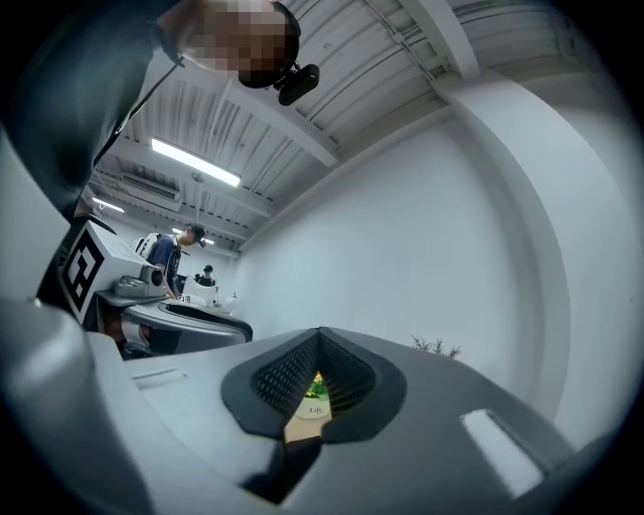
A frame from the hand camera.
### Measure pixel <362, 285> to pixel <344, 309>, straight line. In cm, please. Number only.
24.9

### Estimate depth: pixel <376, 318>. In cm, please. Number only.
94.4

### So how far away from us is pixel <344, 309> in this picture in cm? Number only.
116.5

